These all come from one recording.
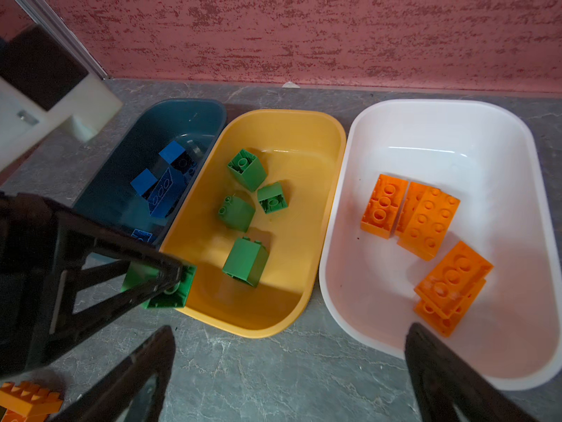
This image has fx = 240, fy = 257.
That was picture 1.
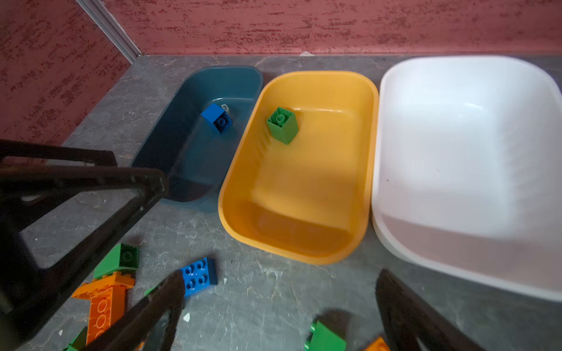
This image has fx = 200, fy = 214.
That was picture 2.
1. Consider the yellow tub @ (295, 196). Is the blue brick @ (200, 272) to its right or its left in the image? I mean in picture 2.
left
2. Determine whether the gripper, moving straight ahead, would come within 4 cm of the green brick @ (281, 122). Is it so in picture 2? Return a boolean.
True
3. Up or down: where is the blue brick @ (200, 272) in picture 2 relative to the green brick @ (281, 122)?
down
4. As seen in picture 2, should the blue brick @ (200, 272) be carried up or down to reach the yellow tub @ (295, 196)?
up
